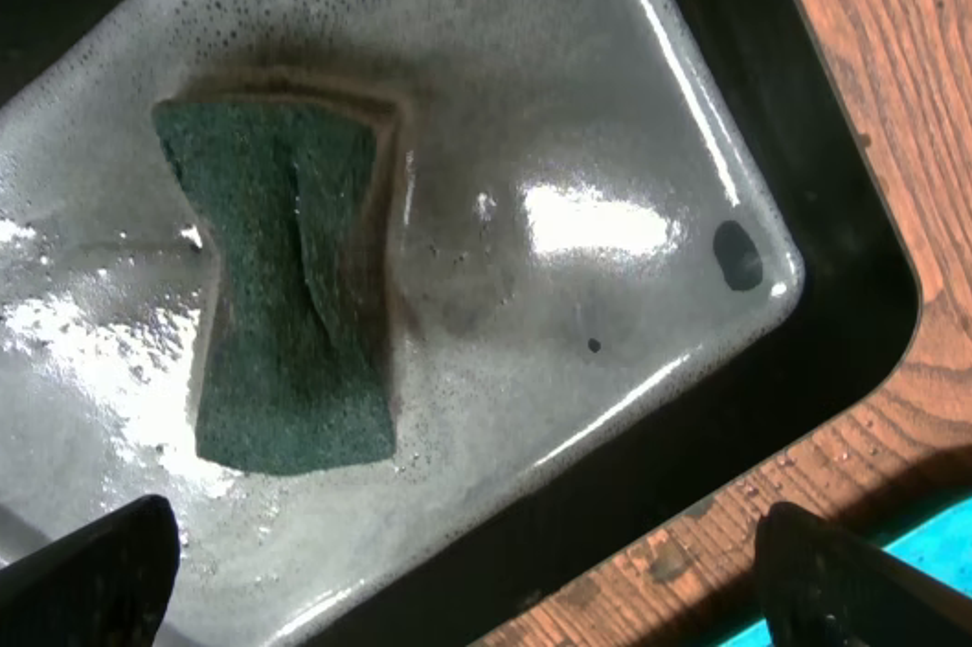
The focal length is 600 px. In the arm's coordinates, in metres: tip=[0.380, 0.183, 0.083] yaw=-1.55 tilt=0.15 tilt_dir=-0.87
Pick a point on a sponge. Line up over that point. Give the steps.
Sponge: at (271, 158)
Spot straight below the gripper: (429, 334)
Offset right in the image ≈ -0.034 m
Offset up in the image ≈ 0.053 m
Image right, in the arm's axes = (cos(yaw), sin(yaw)) = (cos(-1.55), sin(-1.55)) = (0.021, -1.000)
Image up, in the arm's axes = (-sin(yaw), cos(yaw)) = (1.000, 0.021)
Move = offset right · image right + offset up · image up = -0.034 · (0.021, -1.000) + 0.053 · (1.000, 0.021) = (0.052, 0.035) m
Target = tip + move = (0.380, 0.183) + (0.052, 0.035) = (0.432, 0.218) m
Distance to move = √(0.052² + 0.035²) = 0.063 m
Already lined up (within 0.02 m)? 0.063 ≥ 0.02, so no
